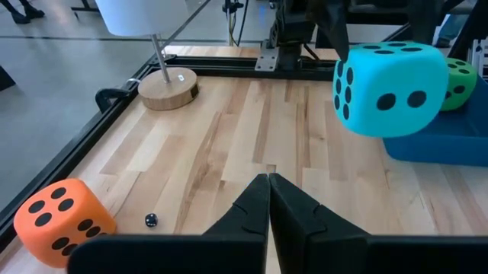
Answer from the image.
What would it take, sideways and vertically, for the arm to point at the orange-red die at 63,217, in meters?
Answer:
left: 0.223 metres and down: 0.127 metres
What is the current distance between the fingertips and the turquoise die at 392,77, in meters?
Answer:
0.170 metres
distance from camera to the orange-red die at 63,217, in meters?
Answer:
0.284 metres
